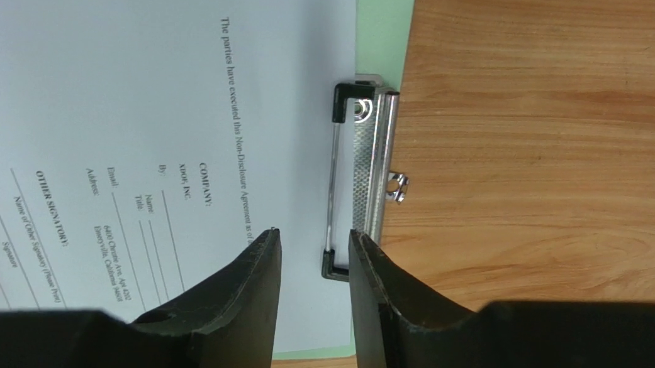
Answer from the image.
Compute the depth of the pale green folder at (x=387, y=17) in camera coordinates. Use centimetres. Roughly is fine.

16

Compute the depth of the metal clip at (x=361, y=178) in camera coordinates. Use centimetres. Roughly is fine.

19

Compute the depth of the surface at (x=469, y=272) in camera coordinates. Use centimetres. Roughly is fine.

22

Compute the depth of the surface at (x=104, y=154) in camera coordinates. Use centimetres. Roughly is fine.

17

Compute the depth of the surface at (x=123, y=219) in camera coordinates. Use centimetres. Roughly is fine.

18

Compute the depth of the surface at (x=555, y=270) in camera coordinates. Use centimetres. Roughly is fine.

22

